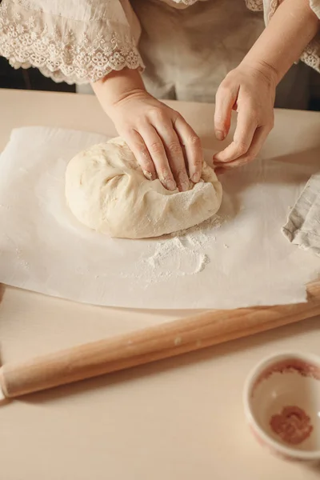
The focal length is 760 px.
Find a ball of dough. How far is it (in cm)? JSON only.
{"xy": [133, 195], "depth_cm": 107.4}
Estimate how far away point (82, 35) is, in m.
1.154
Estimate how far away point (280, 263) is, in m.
1.048
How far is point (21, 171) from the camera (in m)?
1.174
